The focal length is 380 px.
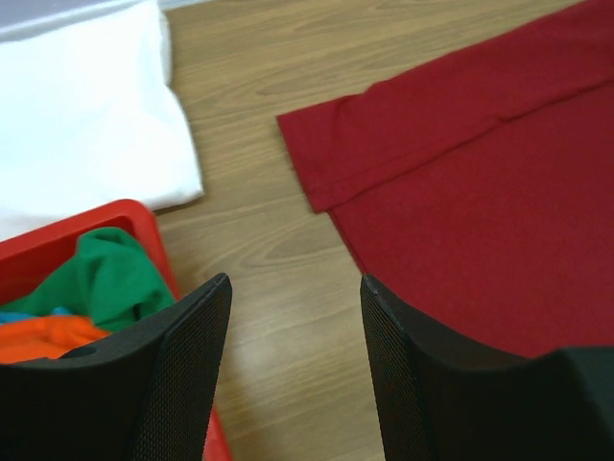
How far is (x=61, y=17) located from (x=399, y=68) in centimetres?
38.4

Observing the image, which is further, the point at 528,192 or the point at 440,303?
the point at 528,192

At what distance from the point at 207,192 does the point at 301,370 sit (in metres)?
0.180

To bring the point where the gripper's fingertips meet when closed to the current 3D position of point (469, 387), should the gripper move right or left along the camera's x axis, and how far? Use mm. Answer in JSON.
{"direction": "right", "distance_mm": 27}

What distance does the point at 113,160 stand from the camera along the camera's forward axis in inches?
12.93

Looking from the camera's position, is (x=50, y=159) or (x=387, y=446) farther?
(x=50, y=159)

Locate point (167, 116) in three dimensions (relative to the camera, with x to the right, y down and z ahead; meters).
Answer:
(-0.130, -0.109, 0.343)

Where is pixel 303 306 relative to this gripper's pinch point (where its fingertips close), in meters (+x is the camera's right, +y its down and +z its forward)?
(0.001, 0.042, 0.171)

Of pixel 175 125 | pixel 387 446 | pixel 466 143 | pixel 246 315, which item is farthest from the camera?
pixel 466 143

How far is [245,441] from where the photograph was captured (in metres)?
0.288

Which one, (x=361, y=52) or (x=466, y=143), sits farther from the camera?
(x=361, y=52)

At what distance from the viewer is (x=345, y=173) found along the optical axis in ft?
1.158

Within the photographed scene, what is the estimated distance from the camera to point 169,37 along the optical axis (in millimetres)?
405

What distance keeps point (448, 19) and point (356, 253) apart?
0.299 metres

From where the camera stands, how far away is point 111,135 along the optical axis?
1.107 ft

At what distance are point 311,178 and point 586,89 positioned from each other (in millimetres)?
311

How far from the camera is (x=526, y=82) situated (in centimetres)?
39.2

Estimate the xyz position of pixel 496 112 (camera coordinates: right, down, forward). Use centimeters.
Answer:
(19.0, -12.4, 37.9)

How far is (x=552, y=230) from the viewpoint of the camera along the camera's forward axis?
34.3cm

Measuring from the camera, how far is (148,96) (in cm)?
35.0

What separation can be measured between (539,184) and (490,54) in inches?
6.13

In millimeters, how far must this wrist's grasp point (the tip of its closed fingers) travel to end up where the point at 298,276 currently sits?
180

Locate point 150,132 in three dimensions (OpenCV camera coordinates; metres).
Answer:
(-0.145, -0.093, 0.339)

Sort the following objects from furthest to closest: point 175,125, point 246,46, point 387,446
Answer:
point 246,46 > point 175,125 > point 387,446

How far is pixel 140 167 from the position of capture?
0.328m

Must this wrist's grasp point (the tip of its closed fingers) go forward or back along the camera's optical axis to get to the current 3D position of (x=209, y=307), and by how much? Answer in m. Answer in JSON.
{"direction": "back", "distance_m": 0.033}

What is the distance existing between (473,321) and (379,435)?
0.121 m
